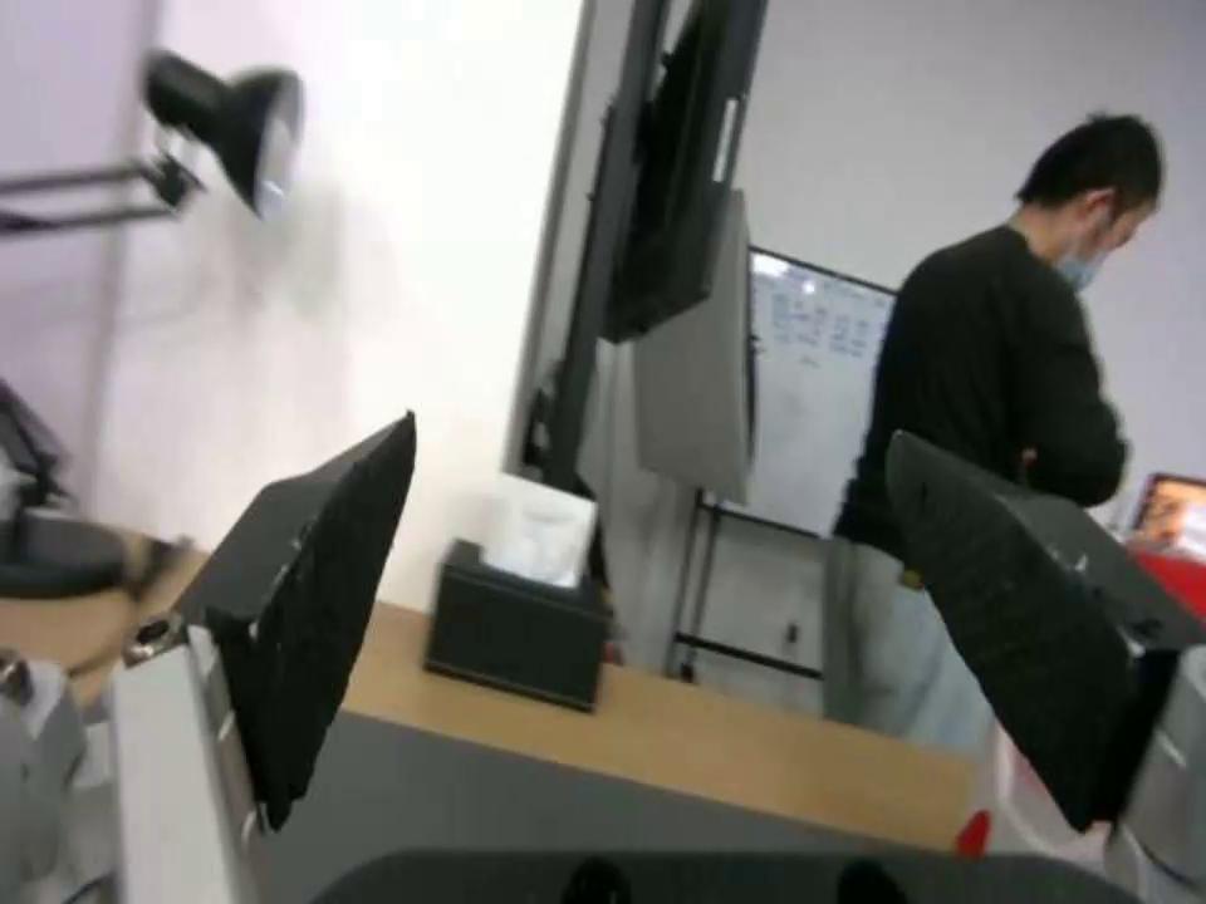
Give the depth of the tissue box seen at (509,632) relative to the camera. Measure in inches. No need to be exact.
27
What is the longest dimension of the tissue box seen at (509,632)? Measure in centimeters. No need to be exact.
19
